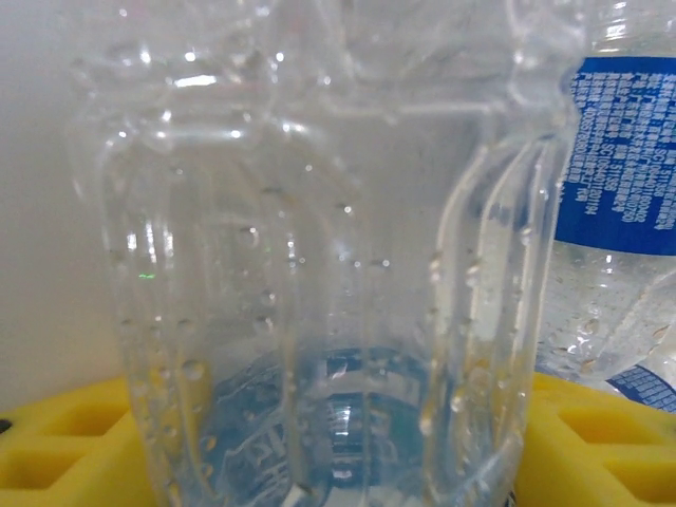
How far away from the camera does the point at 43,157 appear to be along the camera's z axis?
0.213ft

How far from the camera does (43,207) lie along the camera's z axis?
66 mm

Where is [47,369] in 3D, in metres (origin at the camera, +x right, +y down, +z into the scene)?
(-0.051, 0.021, 0.072)

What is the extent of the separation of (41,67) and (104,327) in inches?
1.74

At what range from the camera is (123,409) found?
0.230 ft

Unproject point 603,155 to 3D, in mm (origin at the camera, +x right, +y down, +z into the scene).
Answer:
(59, -21, 90)

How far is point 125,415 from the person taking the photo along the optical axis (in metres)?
0.069

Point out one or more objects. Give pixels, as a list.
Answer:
- clear bottle (317, 317)

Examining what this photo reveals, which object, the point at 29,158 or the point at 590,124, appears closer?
the point at 29,158

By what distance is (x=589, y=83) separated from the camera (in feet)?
0.294

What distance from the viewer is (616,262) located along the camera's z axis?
94 mm

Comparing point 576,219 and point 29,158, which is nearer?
point 29,158

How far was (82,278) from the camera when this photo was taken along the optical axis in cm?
7.2

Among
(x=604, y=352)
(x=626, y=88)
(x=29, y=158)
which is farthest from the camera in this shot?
(x=604, y=352)

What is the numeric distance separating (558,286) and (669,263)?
2.5 cm

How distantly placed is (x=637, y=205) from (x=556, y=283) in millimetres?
25

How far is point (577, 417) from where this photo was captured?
69mm
